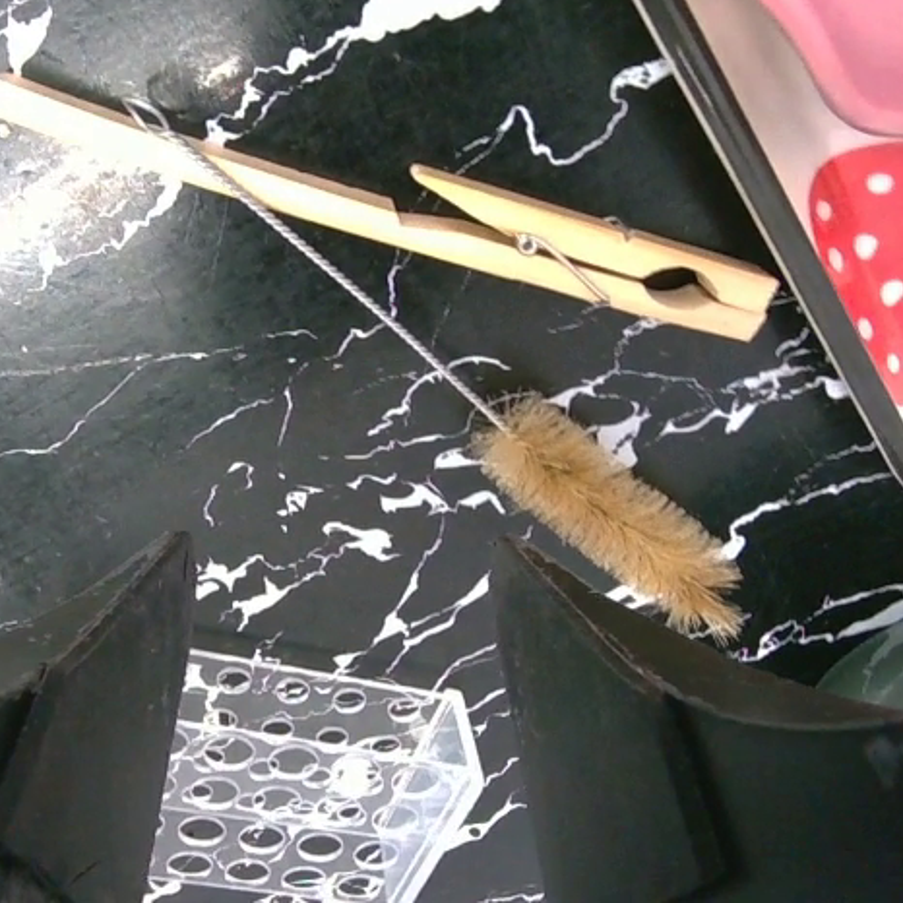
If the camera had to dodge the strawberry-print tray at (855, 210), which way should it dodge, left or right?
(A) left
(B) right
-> (A) left
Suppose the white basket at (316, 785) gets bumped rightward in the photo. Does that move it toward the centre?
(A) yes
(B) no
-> (A) yes
